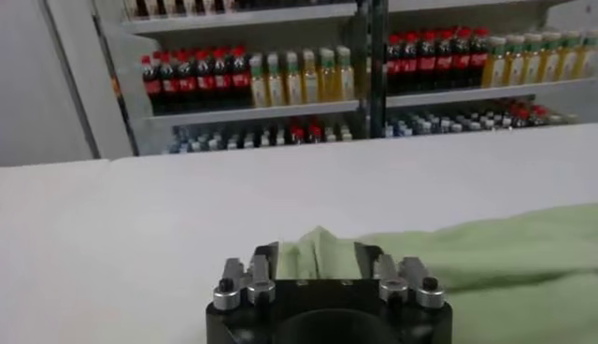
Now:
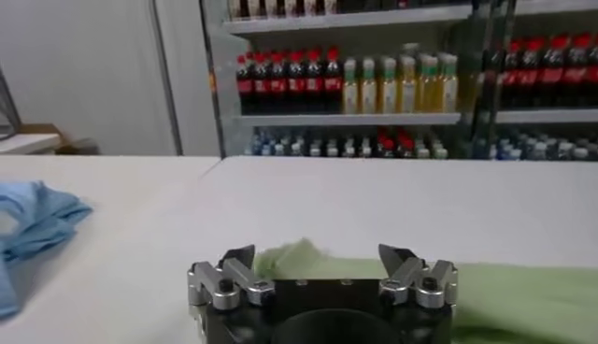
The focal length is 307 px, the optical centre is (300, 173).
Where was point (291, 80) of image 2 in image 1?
[199, 78]
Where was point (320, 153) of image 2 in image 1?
[236, 147]
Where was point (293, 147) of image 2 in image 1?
[210, 143]
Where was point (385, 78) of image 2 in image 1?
[289, 72]
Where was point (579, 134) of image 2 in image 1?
[458, 111]
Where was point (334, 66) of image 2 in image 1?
[239, 63]
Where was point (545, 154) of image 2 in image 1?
[430, 131]
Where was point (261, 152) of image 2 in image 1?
[178, 151]
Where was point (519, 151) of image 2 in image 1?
[411, 130]
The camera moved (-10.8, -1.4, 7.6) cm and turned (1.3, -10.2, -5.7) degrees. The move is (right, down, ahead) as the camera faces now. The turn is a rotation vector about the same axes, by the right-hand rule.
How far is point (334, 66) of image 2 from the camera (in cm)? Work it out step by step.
Match in image 1: (239, 63)
Lens distortion: small
Without the rotation = (239, 63) rotated by (-1.3, 10.2, 5.7) degrees = (305, 70)
Shift in x = 305 − 334 = -29 px
Pixels from centre = 305 − 300 = 5 px
Depth = (focal length × move right − pixels from centre × move ahead) ÷ shift = (307 × (-10.8) − 5 × 7.6) ÷ (-29) = (-3315.6 − 38) ÷ (-29) = -3353.6 ÷ (-29) = 115.6 cm
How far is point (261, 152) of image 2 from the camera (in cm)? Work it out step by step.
Match in image 1: (178, 151)
Lens distortion: small
Without the rotation = (178, 151) rotated by (-1.3, 10.2, 5.7) degrees = (240, 150)
Shift in x = 240 − 261 = -21 px
Pixels from centre = 240 − 300 = -60 px
Depth = (focal length × move right − pixels from centre × move ahead) ÷ shift = (307 × (-10.8) − (-60) × 7.6) ÷ (-21) = (-3315.6 − (-456)) ÷ (-21) = -2859.6 ÷ (-21) = 136.2 cm
